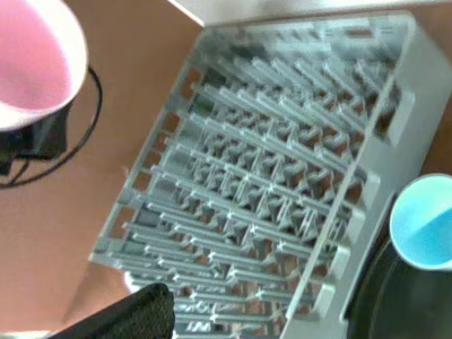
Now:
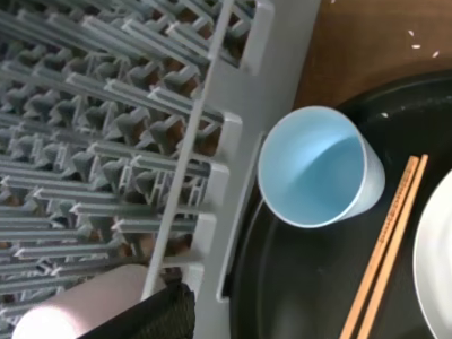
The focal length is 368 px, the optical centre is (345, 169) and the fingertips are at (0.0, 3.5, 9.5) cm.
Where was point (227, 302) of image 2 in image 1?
[346, 324]
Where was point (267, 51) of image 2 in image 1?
[406, 129]
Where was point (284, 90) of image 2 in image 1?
[414, 159]
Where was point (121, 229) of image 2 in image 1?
[282, 249]
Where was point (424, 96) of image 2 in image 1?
out of view
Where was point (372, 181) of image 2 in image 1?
out of view
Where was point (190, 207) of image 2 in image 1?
[333, 240]
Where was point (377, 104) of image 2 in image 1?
out of view
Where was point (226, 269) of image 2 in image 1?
[350, 295]
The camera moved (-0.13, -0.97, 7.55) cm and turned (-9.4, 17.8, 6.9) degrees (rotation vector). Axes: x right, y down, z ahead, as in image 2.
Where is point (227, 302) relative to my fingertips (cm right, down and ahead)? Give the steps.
Match in image 1: (346, 324)
Lens distortion: small
Without the rotation = (346, 324) rotated by (9.4, -17.8, -6.9) degrees = (246, 267)
Parallax in y = 267 − 302 = -35 px
Pixels from centre = 267 − 169 = 98 px
Depth = (focal length × move down − pixels from centre × move ahead) / parallax = (368 × (-0.97) − 98 × 7.55) / (-35) = (-356.96 − 739.9) / (-35) = -1096.86 / (-35) = 31.3 cm
Right of the camera = (x − centre x) × depth / focal length = (227 − 345) × 31.3 / 368 = -10.0 cm
Down from the camera = (y − centre y) × depth / focal length = (302 − 169) × 31.3 / 368 = 11.3 cm
From the fingertips = (right, down, depth) − fingertips = (-10.0, 11.3, 31.3) − (0.0, 3.5, 9.5) = (-10.0, 7.8, 21.8) cm
If I closed now, would that point be between the fingertips? no
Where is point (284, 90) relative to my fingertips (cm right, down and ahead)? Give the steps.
Match in image 1: (414, 159)
Lens distortion: small
Without the rotation = (414, 159) rotated by (9.4, -17.8, -6.9) degrees = (293, 96)
Parallax in x = 293 − 284 = 9 px, too small to triangulate
Depth ≈ 32.9 cm
Right of the camera = (x − centre x) × depth / focal length = (284 − 345) × 32.9 / 368 = -5.5 cm
Down from the camera = (y − centre y) × depth / focal length = (90 − 169) × 32.9 / 368 = -7.1 cm
From the fingertips = (right, down, depth) − fingertips = (-5.5, -7.1, 32.9) − (0.0, 3.5, 9.5) = (-5.5, -10.6, 23.4) cm
If I closed now, would that point be between the fingertips? no
